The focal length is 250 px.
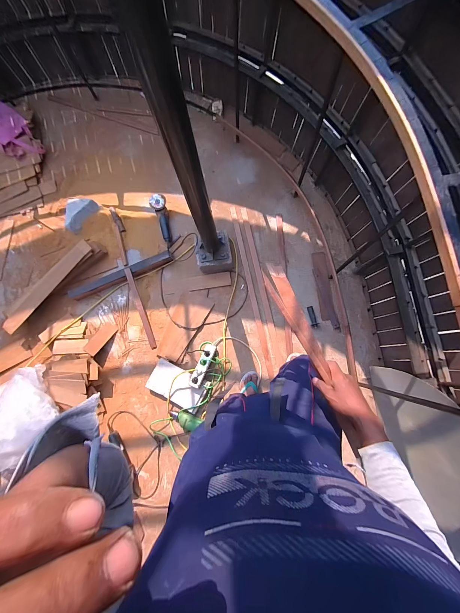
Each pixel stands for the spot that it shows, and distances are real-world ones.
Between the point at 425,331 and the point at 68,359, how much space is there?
1730 mm

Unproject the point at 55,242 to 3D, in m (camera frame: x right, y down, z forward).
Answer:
(-1.078, -0.395, 1.571)

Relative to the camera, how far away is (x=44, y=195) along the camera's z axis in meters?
1.651

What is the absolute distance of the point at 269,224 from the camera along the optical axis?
1.509 metres

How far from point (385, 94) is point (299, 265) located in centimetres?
83.0

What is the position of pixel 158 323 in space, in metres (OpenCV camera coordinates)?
(-0.410, 0.095, 1.450)

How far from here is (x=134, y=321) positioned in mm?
1461

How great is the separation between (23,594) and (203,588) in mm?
160

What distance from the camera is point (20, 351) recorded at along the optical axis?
4.811 feet

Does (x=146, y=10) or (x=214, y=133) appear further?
(x=214, y=133)

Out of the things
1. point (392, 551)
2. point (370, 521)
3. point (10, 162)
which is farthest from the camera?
point (10, 162)

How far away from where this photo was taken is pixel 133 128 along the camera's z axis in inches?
67.16

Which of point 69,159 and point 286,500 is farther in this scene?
point 69,159

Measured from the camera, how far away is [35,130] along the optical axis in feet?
5.590

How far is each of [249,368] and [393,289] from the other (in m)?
0.807

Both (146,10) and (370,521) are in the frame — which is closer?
(370,521)

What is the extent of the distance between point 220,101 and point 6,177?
1.485 metres

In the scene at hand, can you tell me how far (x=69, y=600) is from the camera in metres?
0.070

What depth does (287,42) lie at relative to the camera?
1.246 metres

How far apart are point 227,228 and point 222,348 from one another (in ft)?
2.318

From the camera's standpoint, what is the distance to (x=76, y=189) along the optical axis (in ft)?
5.488

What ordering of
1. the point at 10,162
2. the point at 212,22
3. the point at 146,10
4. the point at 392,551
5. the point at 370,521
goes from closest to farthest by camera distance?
the point at 392,551 → the point at 370,521 → the point at 146,10 → the point at 212,22 → the point at 10,162

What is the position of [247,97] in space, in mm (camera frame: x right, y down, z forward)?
(104, -1278, 1555)
